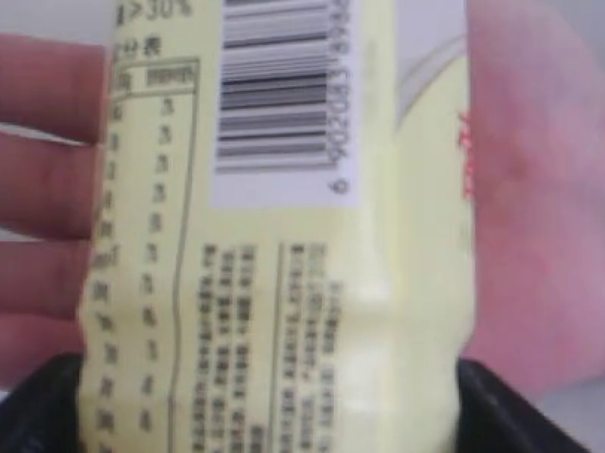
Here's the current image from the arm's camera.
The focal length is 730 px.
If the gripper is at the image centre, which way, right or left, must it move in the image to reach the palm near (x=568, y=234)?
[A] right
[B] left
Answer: [A] right
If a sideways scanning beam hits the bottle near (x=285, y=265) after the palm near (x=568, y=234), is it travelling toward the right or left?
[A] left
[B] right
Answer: [A] left
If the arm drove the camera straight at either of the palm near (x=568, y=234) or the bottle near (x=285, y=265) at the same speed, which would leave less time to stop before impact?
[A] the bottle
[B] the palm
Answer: [A] the bottle
